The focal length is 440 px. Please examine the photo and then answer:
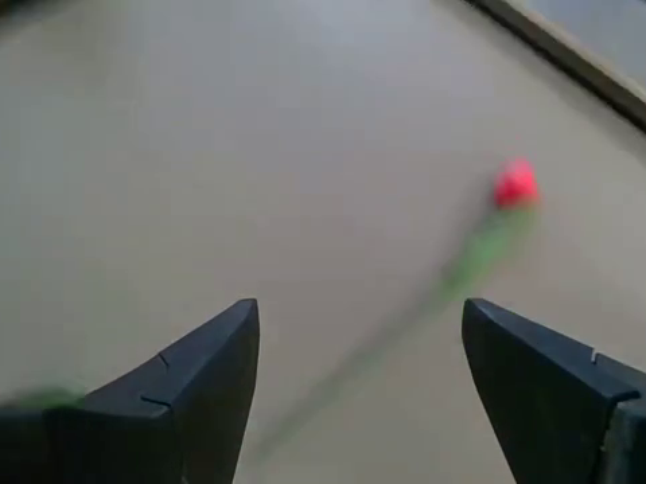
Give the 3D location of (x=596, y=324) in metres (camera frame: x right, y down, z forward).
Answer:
(0.220, 0.066, 0.344)

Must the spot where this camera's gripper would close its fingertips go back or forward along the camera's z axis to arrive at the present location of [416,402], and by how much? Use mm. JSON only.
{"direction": "forward", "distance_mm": 227}

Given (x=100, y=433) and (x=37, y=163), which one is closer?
(x=100, y=433)

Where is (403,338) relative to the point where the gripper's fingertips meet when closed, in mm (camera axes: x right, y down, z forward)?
(53, 60, 246)

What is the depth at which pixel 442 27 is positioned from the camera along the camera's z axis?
18.65 inches

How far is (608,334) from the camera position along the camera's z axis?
0.34 meters

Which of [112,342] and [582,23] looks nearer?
[112,342]

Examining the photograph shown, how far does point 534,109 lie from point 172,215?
0.37 m

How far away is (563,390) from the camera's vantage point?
0.222ft

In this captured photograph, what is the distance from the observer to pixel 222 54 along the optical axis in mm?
491

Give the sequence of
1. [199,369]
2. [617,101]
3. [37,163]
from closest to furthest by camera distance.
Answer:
[199,369]
[617,101]
[37,163]

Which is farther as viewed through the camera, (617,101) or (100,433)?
(617,101)

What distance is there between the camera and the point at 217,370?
0.238 ft

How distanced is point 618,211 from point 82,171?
1.687 feet

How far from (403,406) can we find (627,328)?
0.19 meters

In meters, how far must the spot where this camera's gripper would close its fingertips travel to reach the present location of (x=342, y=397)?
0.26

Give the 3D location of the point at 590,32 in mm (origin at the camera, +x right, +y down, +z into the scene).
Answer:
(990, -777, 1588)

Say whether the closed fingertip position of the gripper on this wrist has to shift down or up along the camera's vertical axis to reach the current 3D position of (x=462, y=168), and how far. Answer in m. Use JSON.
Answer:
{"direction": "up", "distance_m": 0.087}

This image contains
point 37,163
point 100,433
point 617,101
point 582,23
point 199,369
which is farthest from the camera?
point 582,23

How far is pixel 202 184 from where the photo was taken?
1.407ft

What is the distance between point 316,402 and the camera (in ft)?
1.13

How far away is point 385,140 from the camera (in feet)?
1.40

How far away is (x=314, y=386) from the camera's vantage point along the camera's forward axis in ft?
1.14

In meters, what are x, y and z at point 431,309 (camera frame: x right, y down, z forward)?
(0.090, 0.056, 0.362)

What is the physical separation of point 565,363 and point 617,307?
0.34 m

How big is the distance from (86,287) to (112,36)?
0.31 m

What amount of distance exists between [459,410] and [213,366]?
30.7cm
